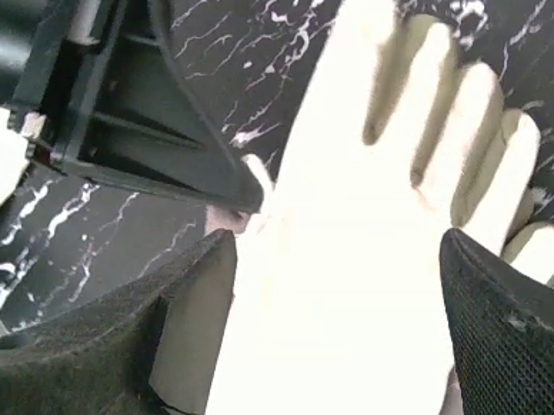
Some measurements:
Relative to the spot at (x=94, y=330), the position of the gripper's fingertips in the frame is higher.
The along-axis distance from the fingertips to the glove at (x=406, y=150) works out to 0.11 metres.
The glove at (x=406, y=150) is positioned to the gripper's right.
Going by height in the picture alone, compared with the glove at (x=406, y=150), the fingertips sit lower.
